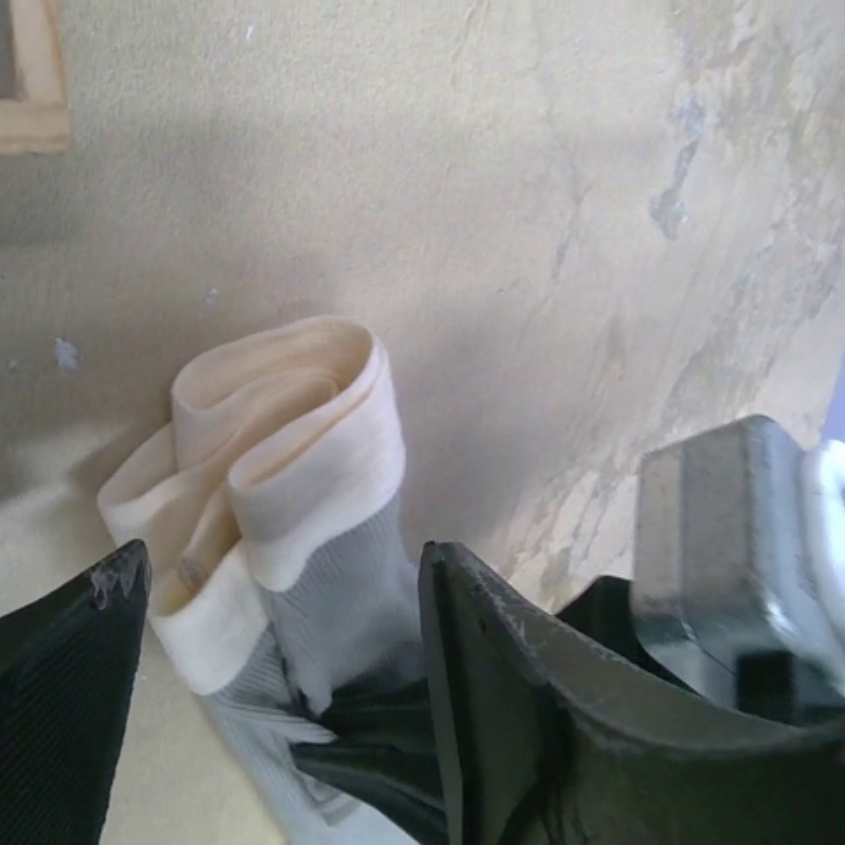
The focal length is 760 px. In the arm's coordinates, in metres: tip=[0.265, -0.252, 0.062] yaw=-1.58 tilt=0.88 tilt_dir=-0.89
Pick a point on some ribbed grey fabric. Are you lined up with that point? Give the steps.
Ribbed grey fabric: at (347, 625)
Where the gripper would land, going straight down: (245, 527)
Error right in the picture ≈ 0.038 m
Error up in the picture ≈ -0.045 m
Picture right, in the arm's axes = (cos(yaw), sin(yaw)) = (cos(-1.58), sin(-1.58)) = (-0.009, -1.000)
Picture up, in the arm's axes = (-sin(yaw), cos(yaw)) = (1.000, -0.009)
Move = error right × picture right + error up × picture up = 0.038 × (-0.009, -1.000) + (-0.045) × (1.000, -0.009) = (-0.045, -0.038) m
New position = tip + move = (0.265, -0.252) + (-0.045, -0.038) = (0.220, -0.290) m
Length of the move = √((-0.045)² + (-0.038)²) = 0.059 m
Lined up (within 0.02 m)? 0.059 ≥ 0.02, so no
